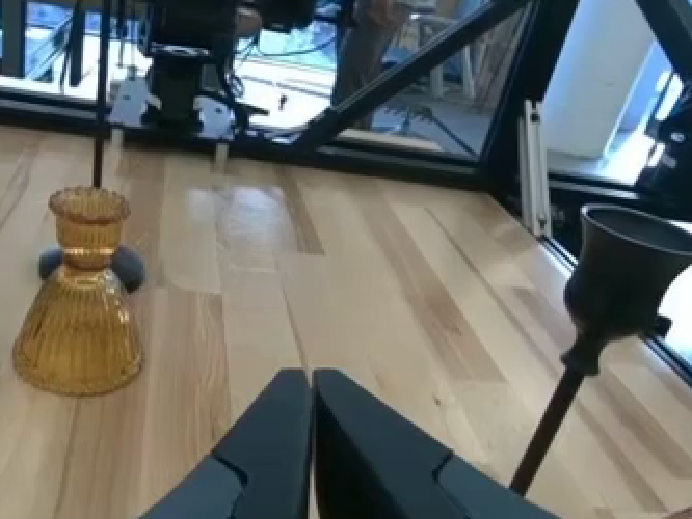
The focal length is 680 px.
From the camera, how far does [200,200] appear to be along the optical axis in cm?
59.6

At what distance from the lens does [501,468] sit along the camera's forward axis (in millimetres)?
365

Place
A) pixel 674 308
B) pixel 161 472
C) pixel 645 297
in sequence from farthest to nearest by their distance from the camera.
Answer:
pixel 674 308
pixel 161 472
pixel 645 297

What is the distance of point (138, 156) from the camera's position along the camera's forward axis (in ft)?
2.165

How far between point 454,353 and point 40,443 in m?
0.272

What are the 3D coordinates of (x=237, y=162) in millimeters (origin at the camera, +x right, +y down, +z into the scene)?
(-117, -103, 716)

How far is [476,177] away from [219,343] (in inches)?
19.06

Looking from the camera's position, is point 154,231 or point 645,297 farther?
point 154,231

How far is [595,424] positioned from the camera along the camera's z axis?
16.80 inches

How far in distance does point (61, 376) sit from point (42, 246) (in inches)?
6.46

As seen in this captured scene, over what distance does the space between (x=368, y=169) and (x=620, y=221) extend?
579mm

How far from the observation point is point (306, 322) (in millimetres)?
451

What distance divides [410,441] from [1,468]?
25.8 centimetres

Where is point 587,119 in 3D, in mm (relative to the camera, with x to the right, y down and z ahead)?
(1313, -771, 3968)

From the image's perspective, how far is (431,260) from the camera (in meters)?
0.595

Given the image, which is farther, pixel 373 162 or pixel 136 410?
pixel 373 162

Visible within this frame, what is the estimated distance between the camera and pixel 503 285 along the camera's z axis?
1.916ft

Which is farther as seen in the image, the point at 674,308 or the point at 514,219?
the point at 514,219

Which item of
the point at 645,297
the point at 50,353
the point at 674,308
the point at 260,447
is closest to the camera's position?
the point at 260,447

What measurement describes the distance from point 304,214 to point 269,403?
1.760ft

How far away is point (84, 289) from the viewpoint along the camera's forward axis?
0.330 m

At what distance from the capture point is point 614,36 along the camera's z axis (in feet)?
12.400

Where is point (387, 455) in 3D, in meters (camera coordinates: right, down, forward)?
(0.004, 0.022, 0.075)
